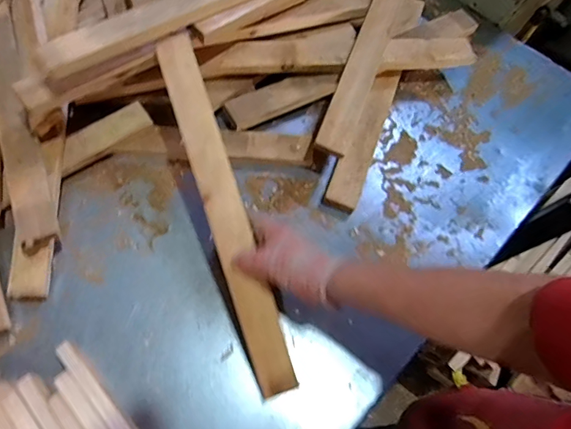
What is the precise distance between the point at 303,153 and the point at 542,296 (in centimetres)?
41.3

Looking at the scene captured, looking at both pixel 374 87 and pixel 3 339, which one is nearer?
pixel 3 339

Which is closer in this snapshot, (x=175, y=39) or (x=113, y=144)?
(x=175, y=39)

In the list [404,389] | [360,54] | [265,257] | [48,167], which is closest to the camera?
[265,257]

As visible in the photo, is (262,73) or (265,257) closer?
(265,257)

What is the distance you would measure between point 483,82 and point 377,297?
0.591 m

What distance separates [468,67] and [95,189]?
2.340 feet

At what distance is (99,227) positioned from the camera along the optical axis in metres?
0.600

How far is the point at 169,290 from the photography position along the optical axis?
1.929ft

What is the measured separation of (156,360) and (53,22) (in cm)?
56.7

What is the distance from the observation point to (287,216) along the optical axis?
66.6cm

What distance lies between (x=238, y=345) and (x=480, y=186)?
488 millimetres

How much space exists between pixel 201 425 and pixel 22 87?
498 mm

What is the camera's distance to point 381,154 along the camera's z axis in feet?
2.461

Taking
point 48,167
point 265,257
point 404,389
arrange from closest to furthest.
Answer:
point 265,257 → point 48,167 → point 404,389

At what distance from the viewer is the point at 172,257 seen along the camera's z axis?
0.610m

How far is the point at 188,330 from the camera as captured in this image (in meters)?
0.569

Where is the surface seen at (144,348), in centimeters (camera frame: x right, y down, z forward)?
(-19.2, 18.1, 54.5)

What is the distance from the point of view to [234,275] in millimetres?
548

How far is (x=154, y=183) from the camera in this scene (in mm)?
652

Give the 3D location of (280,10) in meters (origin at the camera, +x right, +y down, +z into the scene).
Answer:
(-0.011, -0.354, 0.734)

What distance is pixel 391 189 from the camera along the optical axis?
2.367 ft

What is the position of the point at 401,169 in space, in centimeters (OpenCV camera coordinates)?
(19.1, -7.6, 74.5)
